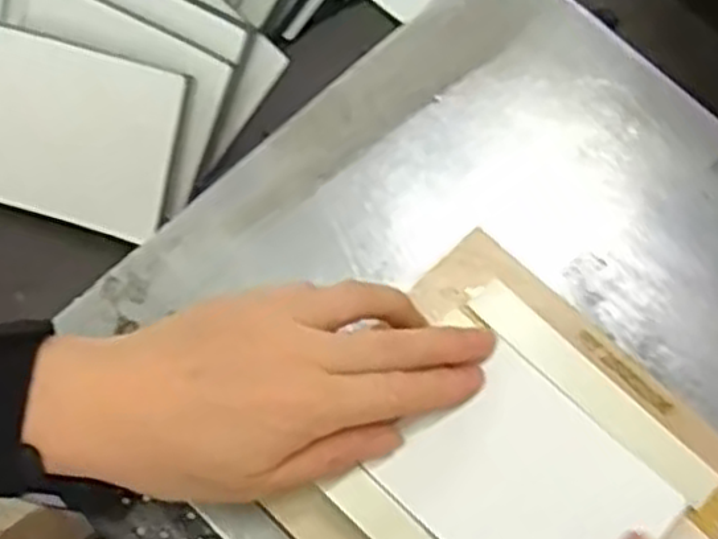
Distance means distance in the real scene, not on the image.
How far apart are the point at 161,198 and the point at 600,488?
0.238 meters

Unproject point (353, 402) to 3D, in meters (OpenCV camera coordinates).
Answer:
(-0.002, 0.051, 0.343)

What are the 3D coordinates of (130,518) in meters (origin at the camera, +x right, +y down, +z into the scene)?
(-0.105, 0.114, 0.402)

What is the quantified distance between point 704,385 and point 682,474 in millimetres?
61

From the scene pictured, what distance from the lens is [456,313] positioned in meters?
0.393

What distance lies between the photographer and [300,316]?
351 mm

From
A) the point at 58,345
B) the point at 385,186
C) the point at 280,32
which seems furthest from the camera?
the point at 280,32

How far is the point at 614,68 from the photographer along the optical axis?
1.583ft

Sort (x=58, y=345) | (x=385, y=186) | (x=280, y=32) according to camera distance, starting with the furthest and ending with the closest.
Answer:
1. (x=280, y=32)
2. (x=385, y=186)
3. (x=58, y=345)

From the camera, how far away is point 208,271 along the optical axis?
41.7 cm

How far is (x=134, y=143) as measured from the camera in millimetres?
426

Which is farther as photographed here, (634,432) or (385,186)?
(385,186)

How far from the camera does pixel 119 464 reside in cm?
32.0

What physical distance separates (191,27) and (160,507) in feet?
0.743

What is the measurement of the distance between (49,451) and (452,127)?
255 mm

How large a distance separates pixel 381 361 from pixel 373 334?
1.1 cm

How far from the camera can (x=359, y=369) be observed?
1.142ft

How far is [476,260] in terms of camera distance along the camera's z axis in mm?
411

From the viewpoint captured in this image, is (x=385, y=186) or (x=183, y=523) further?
(x=385, y=186)

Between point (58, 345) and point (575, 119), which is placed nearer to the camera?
point (58, 345)

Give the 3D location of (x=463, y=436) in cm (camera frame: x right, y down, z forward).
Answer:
(4.3, 7.0, 37.6)

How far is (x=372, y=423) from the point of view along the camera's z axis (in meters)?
0.352

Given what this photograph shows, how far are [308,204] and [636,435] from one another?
7.13 inches
